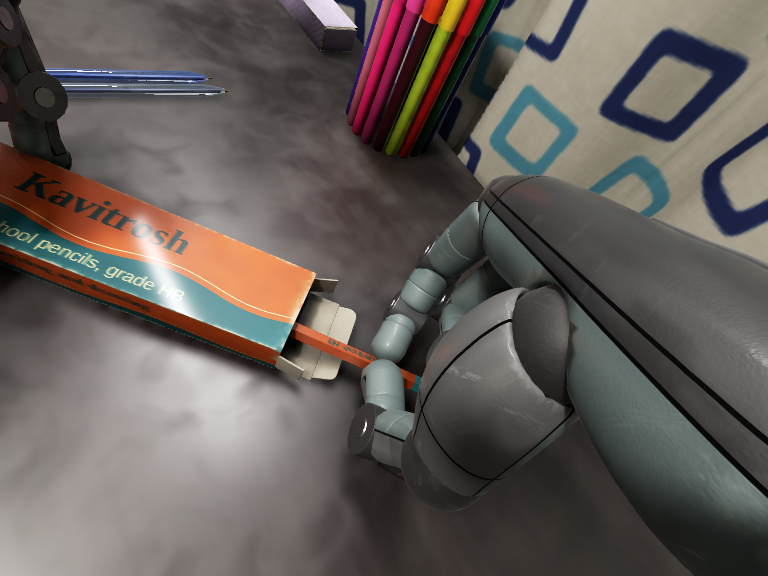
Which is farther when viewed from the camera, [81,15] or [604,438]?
[81,15]

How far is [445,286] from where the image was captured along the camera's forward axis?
19.1 centimetres

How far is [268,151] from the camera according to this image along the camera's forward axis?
26.1 centimetres

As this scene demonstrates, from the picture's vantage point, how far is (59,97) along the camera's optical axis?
17.9 cm

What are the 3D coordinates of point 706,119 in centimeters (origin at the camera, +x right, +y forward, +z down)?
(18.6, 23.5, -9.7)

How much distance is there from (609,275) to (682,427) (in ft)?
0.096

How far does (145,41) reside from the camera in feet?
0.914

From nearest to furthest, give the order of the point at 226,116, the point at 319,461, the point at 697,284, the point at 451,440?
the point at 697,284, the point at 451,440, the point at 319,461, the point at 226,116

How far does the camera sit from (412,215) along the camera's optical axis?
0.275 meters

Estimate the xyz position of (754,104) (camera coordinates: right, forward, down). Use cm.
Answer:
(19.7, 21.6, -9.8)

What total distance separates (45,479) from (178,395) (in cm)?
4.7

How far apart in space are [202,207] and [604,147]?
0.248m

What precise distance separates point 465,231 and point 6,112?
147 millimetres

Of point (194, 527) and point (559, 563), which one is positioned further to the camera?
point (559, 563)

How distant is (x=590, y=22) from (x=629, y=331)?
0.781ft

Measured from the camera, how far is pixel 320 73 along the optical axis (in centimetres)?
33.1

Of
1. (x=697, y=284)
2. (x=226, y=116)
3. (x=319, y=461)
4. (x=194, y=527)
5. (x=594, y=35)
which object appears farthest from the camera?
(x=226, y=116)

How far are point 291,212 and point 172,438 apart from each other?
0.442 ft

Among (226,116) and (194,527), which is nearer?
(194,527)

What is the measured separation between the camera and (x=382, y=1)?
24.7cm

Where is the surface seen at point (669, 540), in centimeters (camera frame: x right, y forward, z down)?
(4.3, 6.1, 3.8)

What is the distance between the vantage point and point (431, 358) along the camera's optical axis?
0.349 feet

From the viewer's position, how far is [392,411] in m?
0.149
